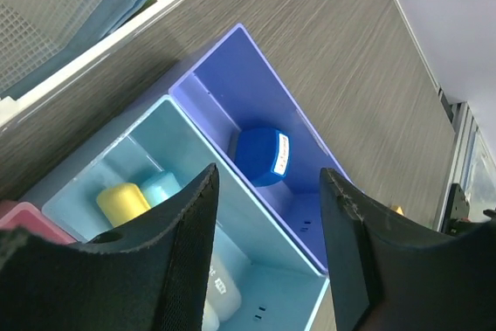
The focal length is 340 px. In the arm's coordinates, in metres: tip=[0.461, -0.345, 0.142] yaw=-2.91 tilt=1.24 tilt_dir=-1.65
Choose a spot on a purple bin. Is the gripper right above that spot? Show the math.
Purple bin: pixel (231, 92)
Going straight down, the gripper lands at: (169, 184)
Error right in the image: about 0.044 m
Error up in the image: about 0.073 m
Image right, in the arm's axes = (cos(yaw), sin(yaw)) = (cos(-2.91), sin(-2.91)) = (-0.973, -0.230)
Image up, in the arm's axes = (-sin(yaw), cos(yaw)) = (0.230, -0.973)
Move = error right * image right + error up * image up = 0.044 * (-0.973, -0.230) + 0.073 * (0.230, -0.973) = (-0.026, -0.081) m
New position = tip + move = (0.461, -0.345) + (-0.026, -0.081) = (0.435, -0.426) m
Distance to move = sqrt((-0.026)^2 + (-0.081)^2) = 0.085 m
Lined up (within 0.02 m)? 0.085 >= 0.02, so no
